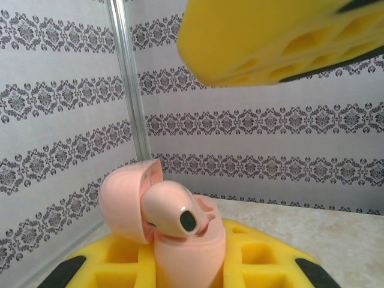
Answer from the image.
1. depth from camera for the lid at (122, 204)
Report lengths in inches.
around 2.4 inches
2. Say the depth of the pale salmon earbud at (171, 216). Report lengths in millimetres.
around 55 millimetres
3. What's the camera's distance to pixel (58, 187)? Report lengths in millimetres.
around 545 millimetres
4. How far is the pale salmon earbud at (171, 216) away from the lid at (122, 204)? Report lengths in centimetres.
around 1.4 centimetres
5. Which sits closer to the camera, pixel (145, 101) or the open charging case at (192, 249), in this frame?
the open charging case at (192, 249)
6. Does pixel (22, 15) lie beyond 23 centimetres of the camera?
yes
